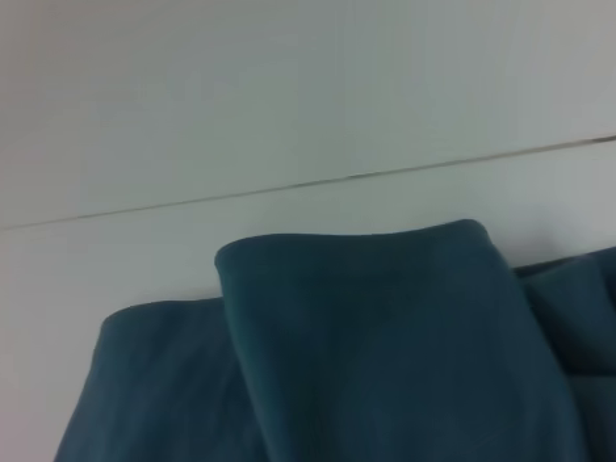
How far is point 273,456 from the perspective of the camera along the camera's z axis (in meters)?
0.23

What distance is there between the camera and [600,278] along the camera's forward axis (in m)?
0.25

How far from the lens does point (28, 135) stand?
0.54m

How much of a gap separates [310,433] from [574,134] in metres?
0.17

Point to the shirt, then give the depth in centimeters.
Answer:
(389,356), 24.8 centimeters

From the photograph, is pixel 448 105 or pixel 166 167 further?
pixel 166 167

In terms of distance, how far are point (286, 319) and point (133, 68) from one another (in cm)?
31.1

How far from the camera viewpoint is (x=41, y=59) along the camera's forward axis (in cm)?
59.2

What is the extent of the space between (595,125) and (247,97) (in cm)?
19.5

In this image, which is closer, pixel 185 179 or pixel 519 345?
pixel 519 345

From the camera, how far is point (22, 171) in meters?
0.52

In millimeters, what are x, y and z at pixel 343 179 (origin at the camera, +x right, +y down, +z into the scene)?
(17, -24, 371)

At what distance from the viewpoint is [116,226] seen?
1.432 feet

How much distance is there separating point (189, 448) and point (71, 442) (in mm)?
72

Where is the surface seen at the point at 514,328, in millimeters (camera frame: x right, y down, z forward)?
(62, 30, 241)

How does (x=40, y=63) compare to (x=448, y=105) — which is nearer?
(x=448, y=105)

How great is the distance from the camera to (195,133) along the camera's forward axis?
0.45 metres

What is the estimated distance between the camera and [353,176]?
1.210ft
